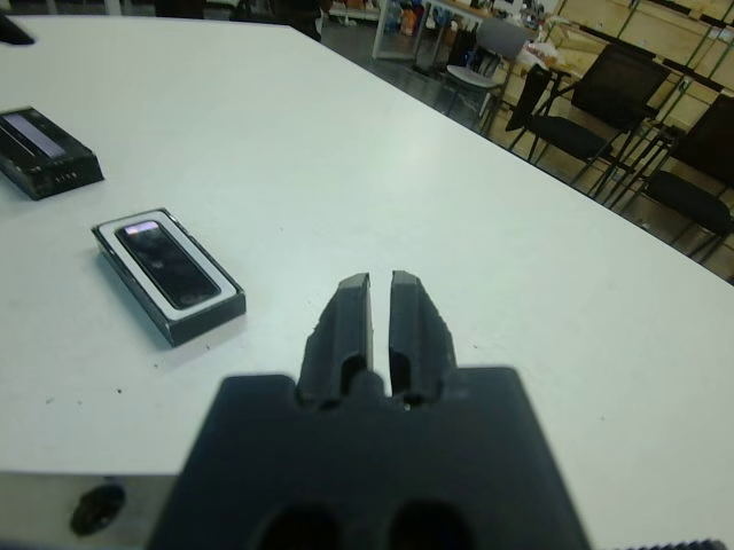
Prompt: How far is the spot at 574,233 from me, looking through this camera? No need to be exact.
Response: 43 cm.

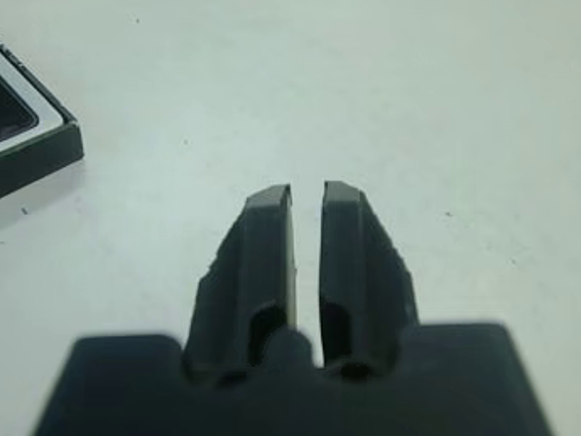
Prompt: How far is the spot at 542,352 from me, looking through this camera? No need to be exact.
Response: 22 cm.

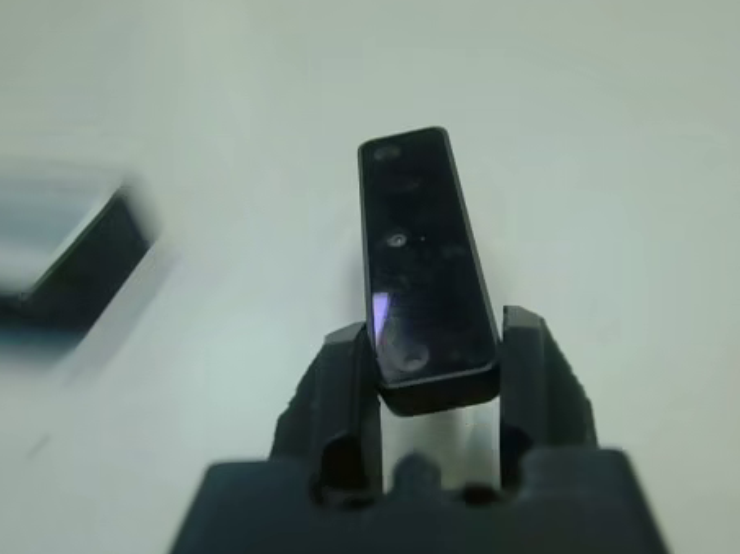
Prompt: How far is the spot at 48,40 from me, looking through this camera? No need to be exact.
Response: 37 cm.

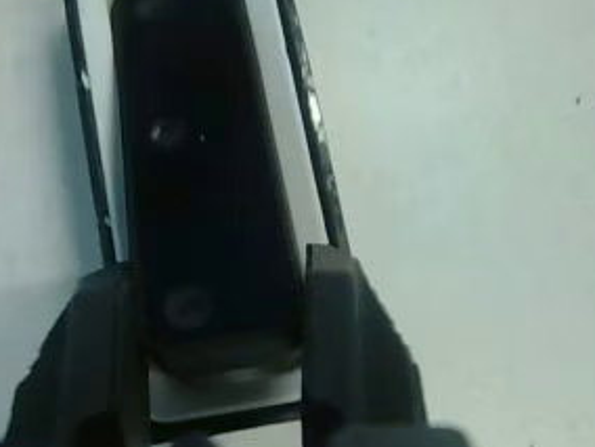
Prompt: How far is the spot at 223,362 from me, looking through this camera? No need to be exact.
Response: 11 cm.

